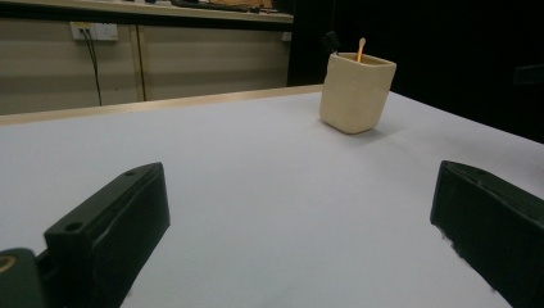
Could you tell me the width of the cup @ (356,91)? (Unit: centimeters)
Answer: 9.4 centimeters
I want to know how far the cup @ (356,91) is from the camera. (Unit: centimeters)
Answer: Looks like 40.3 centimeters.
